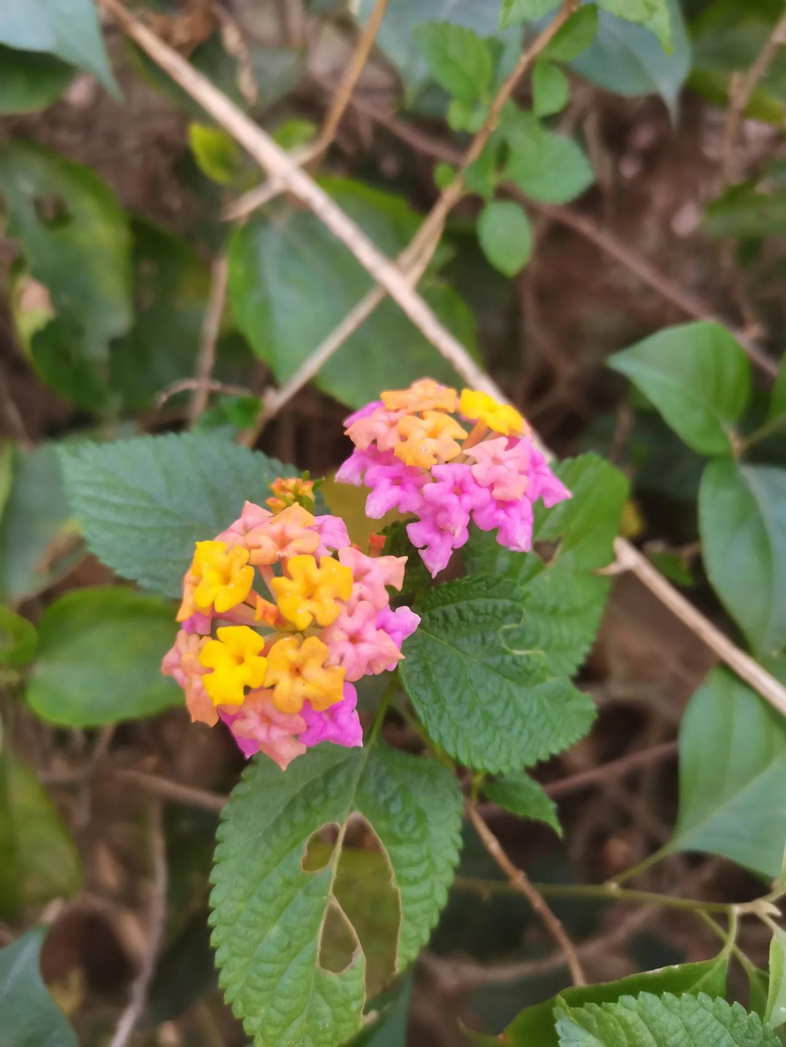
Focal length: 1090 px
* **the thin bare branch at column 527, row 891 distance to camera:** 18.4cm
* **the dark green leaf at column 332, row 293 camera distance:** 22.3cm
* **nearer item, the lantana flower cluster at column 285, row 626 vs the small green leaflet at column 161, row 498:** The lantana flower cluster
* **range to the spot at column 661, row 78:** 21.0cm
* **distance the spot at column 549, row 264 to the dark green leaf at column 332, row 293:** 7.4cm
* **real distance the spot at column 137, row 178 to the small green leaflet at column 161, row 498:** 12.4cm
